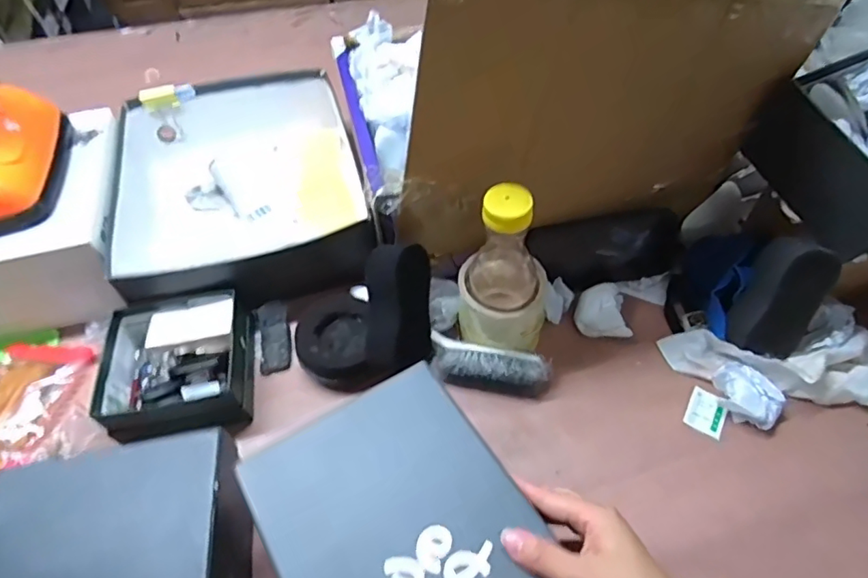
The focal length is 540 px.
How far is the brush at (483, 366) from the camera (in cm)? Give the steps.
Edge pixels: (433, 354), (550, 382)
Real size across the view: about 11.9 cm
Size in pixels = sqrt((550 - 433)^2 + (382 - 354)^2) = 120 px
Distance = focal length * real size / size in pixels = 540 * 11.9 / 120 = 53.5 cm
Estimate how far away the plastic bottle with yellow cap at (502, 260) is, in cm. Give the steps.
Edge pixels: (510, 182), (495, 349)
Real size across the view: about 15.7 cm
Size in pixels = sqrt((510 - 495)^2 + (349 - 182)^2) = 168 px
Distance = focal length * real size / size in pixels = 540 * 15.7 / 168 = 50.5 cm
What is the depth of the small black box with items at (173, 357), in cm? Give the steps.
Edge pixels: (98, 366), (254, 367)
Real size across the view: about 15.2 cm
Size in pixels = sqrt((254 - 98)^2 + (367 - 366)^2) = 156 px
Distance = focal length * real size / size in pixels = 540 * 15.2 / 156 = 52.6 cm
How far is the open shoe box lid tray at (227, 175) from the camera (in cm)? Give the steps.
Edge pixels: (109, 237), (377, 237)
Real size across the view: about 32.9 cm
Size in pixels = 377 - 109 = 268 px
Distance = focal length * real size / size in pixels = 540 * 32.9 / 268 = 66.3 cm
